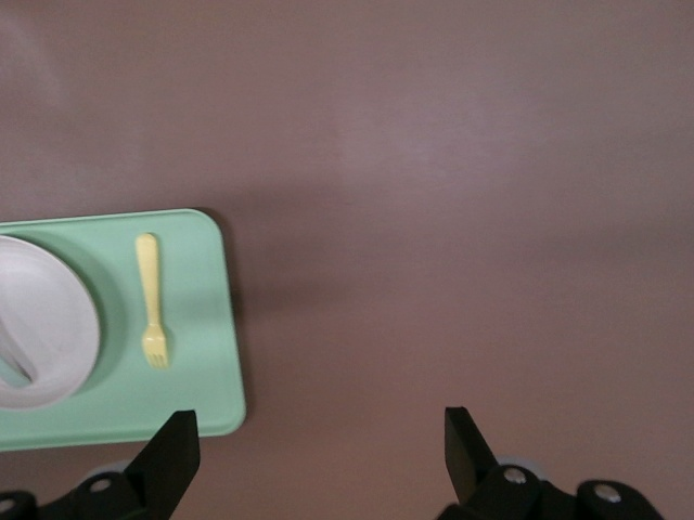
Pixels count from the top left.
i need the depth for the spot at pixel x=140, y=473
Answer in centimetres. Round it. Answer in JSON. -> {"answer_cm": 11}
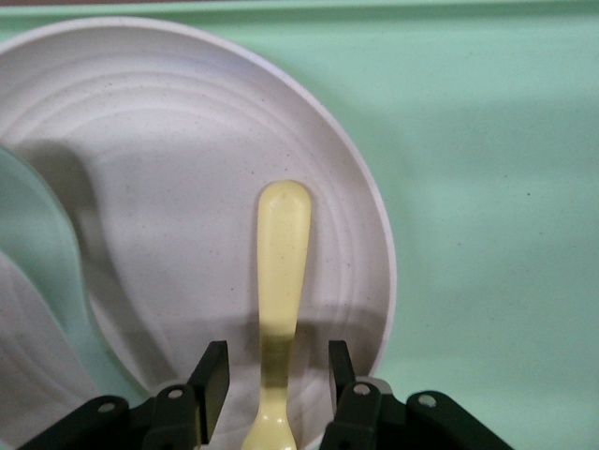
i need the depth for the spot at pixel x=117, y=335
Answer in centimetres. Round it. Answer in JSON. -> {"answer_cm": 17}
